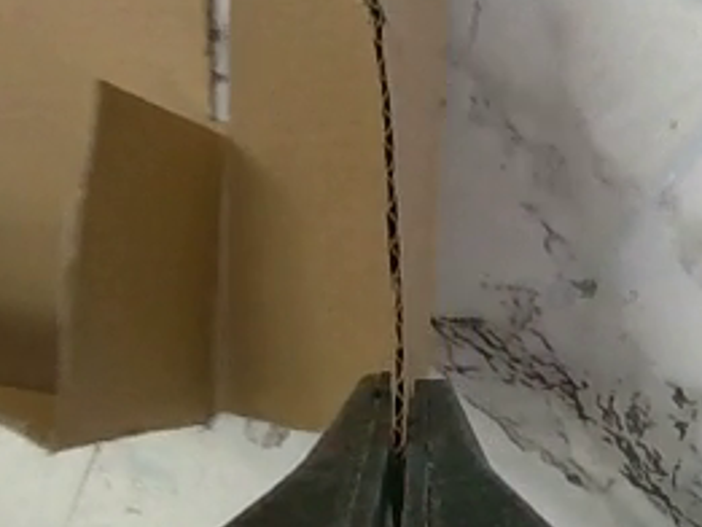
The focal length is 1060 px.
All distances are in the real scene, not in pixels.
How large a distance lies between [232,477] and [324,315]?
42mm

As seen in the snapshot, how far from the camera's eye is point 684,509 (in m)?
0.199

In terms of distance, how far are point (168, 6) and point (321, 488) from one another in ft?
0.480

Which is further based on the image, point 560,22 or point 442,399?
point 560,22

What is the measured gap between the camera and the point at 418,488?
3.97 inches

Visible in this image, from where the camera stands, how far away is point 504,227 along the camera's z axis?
0.681ft

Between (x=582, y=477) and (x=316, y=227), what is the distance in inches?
2.85

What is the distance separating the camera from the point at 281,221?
8.48 inches

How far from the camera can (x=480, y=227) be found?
0.686ft

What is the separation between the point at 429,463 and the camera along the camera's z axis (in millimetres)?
108

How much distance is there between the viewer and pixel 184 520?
23.0 cm

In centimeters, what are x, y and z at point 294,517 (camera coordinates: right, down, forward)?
(-0.5, 2.3, 9.4)

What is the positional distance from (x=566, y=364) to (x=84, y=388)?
90mm

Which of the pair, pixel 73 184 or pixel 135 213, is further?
pixel 73 184

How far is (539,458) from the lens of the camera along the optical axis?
20.7 centimetres

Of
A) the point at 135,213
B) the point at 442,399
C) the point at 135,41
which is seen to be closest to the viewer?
the point at 442,399

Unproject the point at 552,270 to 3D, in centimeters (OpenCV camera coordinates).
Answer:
(4.0, 0.1, 20.5)

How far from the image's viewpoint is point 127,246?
0.189 meters

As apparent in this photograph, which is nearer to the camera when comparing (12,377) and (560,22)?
(560,22)

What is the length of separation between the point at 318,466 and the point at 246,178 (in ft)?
0.382

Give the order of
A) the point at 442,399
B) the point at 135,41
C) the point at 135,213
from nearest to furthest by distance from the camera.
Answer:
the point at 442,399, the point at 135,213, the point at 135,41

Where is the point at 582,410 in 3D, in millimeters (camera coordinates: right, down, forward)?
(46, 29, 204)

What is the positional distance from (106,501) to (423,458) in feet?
0.472
